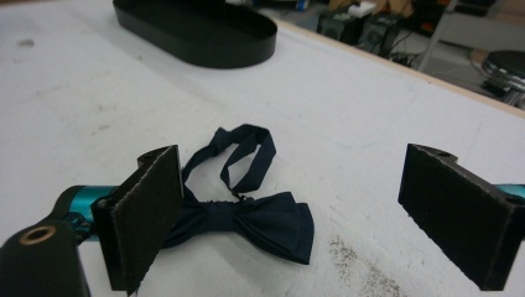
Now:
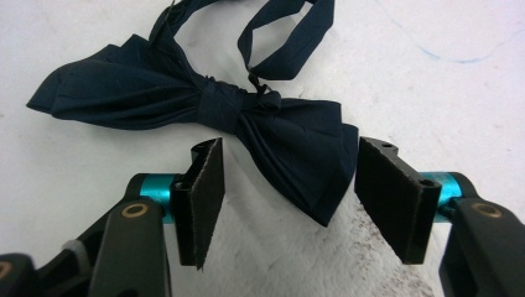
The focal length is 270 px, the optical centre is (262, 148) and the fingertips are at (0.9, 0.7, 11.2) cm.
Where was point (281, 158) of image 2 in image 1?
[268, 233]
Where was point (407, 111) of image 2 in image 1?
[343, 181]
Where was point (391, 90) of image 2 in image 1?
[329, 172]
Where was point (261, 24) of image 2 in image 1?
[233, 163]
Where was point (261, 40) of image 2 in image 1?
[235, 172]
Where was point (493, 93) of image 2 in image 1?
[389, 158]
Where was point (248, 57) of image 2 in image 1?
[228, 183]
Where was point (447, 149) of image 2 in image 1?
[374, 195]
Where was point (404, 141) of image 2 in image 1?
[347, 197]
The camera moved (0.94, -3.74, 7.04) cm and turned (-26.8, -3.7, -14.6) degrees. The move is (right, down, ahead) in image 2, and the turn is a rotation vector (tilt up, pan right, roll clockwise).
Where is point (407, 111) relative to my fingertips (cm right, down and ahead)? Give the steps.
Same point in image 1: (343, 181)
Lens distortion: small
With the camera's turn undone = (343, 181) rotated by (26.8, 3.7, 14.6) degrees = (371, 75)
Parallax in x = 371 − 407 = -36 px
Pixels from centre = 371 − 262 = 109 px
Depth = (focal length × move right − pixels from centre × move ahead) ÷ parallax = (270 × 0.94 − 109 × 7.04) ÷ (-36) = (253.8 − 767.36) ÷ (-36) = -513.56 ÷ (-36) = 14.3 cm
Right of the camera = (x − centre x) × depth ÷ focal length = (407 − 262) × 14.3 ÷ 270 = 7.7 cm
Down from the camera = (y − centre y) × depth ÷ focal length = (111 − 148) × 14.3 ÷ 270 = -2.0 cm
Offset = (right, down, depth) − fingertips = (7.7, -2.0, 14.3) − (0.9, 0.7, 11.2) = (6.8, -2.7, 3.1) cm
Between the fingers? no
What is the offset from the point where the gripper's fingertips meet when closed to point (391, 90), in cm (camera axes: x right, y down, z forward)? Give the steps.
Same point in image 1: (329, 172)
Lens distortion: small
With the camera's turn undone = (329, 172) rotated by (26.8, 3.7, 14.6) degrees = (360, 62)
Parallax in x = 360 − 391 = -31 px
Pixels from centre = 360 − 262 = 98 px
Depth = (focal length × move right − pixels from centre × move ahead) ÷ parallax = (270 × 0.94 − 98 × 7.04) ÷ (-31) = (253.8 − 689.92) ÷ (-31) = -436.12 ÷ (-31) = 14.1 cm
Right of the camera = (x − centre x) × depth ÷ focal length = (391 − 262) × 14.1 ÷ 270 = 6.7 cm
Down from the camera = (y − centre y) × depth ÷ focal length = (90 − 148) × 14.1 ÷ 270 = -3.0 cm
Offset = (right, down, depth) − fingertips = (6.7, -3.0, 14.1) − (0.9, 0.7, 11.2) = (5.8, -3.7, 2.9) cm
Between the fingers? no
